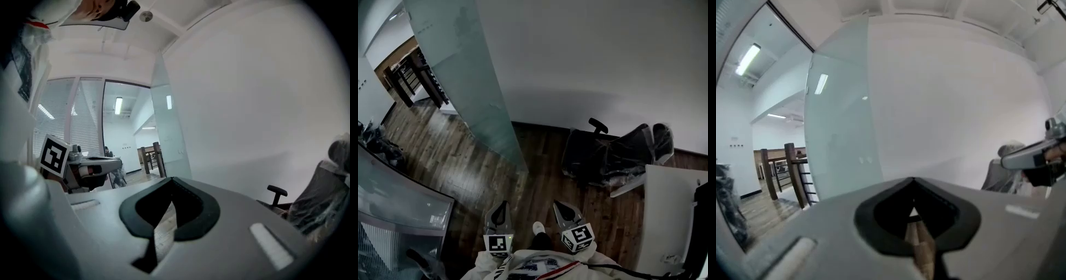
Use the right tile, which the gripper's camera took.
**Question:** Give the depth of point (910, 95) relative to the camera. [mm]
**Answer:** ~1017mm.

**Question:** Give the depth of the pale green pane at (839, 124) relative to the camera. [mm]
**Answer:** ~663mm.

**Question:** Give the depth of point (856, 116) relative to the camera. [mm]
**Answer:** ~590mm.

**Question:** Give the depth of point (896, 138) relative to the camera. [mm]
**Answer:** ~1055mm.

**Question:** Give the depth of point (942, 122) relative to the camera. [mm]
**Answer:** ~998mm.

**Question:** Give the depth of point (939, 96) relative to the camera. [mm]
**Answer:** ~984mm.

